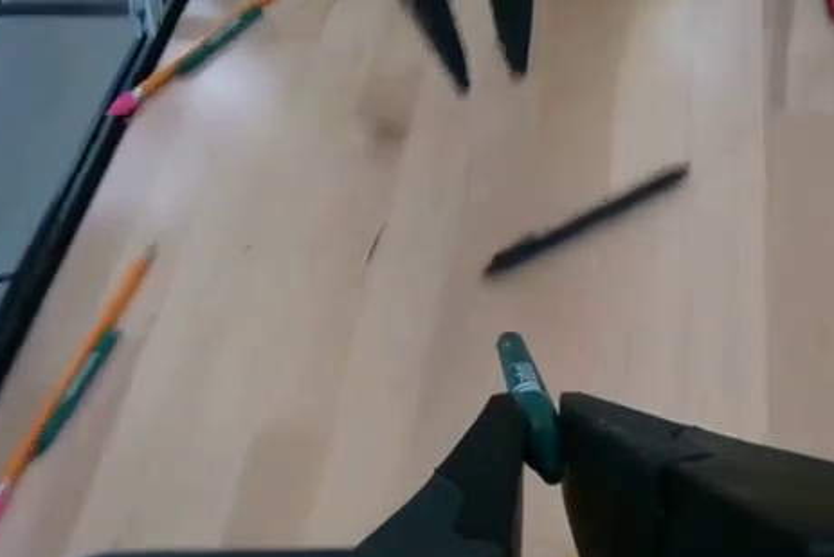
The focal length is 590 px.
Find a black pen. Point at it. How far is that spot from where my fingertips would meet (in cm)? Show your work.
Where the fingertips would meet: pixel (546, 420), depth ~ 10.9 cm
Black pen: pixel (537, 242), depth ~ 35.9 cm
Ahead = object depth - fingertip depth = 35.9 - 10.9 = 25.0 cm
Right of the fingertips ~ 1.9 cm
Down from the fingertips ~ -6.6 cm
Straight-line distance = sqrt(ahead**2 + right**2 + down**2) = sqrt(25.0**2 + 1.9**2 + (-6.6)**2) = 25.9 cm
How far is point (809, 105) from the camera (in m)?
0.37
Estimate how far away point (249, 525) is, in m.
0.32
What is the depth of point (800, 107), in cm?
37.4
